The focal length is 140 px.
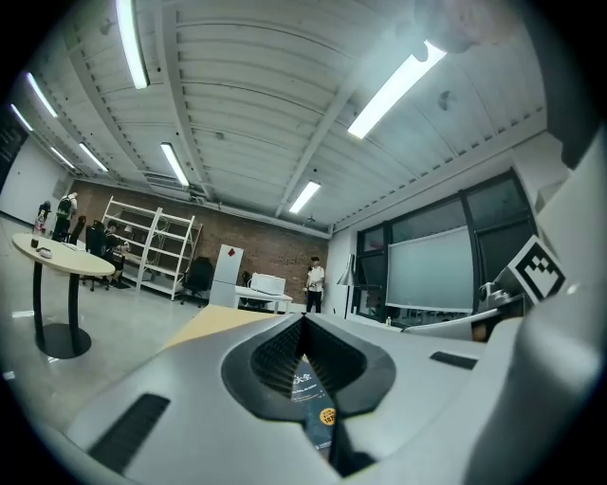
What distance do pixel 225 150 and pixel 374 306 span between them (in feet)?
14.005

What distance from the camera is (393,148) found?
1564 millimetres

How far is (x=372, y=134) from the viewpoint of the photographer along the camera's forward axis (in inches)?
57.49

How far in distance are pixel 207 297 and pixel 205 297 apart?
0.049 m

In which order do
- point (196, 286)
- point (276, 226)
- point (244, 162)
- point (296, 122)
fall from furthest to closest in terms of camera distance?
point (276, 226), point (196, 286), point (244, 162), point (296, 122)

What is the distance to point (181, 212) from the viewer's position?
332.2 centimetres

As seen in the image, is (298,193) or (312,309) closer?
(298,193)

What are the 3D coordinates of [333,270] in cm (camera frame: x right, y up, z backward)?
(91.6, -78.4, -405.2)

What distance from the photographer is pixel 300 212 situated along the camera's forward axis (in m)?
4.016

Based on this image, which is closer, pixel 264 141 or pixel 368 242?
pixel 264 141

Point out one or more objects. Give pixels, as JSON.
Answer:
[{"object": "round gold seal", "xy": [328, 415]}]

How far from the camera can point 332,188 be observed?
273.0 cm

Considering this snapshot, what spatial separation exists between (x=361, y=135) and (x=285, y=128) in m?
1.008

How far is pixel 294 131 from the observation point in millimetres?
1635

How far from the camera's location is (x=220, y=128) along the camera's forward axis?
1.612 metres

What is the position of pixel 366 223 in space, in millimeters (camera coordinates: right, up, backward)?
(1590, 499, -3322)

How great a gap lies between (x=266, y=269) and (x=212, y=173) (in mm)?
2745

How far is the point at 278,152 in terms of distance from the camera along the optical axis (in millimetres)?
2034
